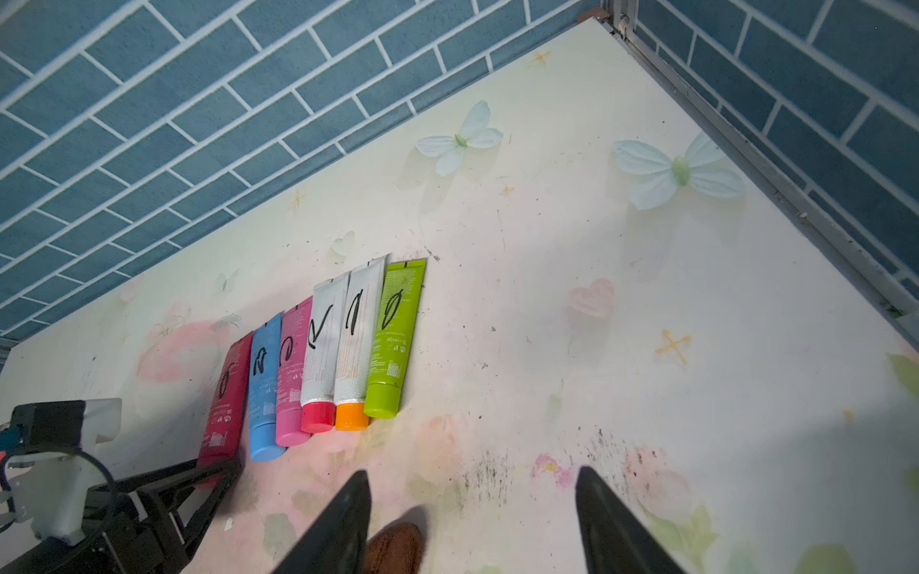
**To the gripper's fingertips, which is closer: the green tube seen at (395, 337) or the red toothpaste tube seen at (231, 393)?**
the green tube

**Measured against the brown cloth seen at (395, 545), does the red toothpaste tube seen at (231, 393) sit left or right in the frame?**
left

**Toward the green tube seen at (395, 337) in the image: is the brown cloth seen at (395, 545) moved up or down?**
up

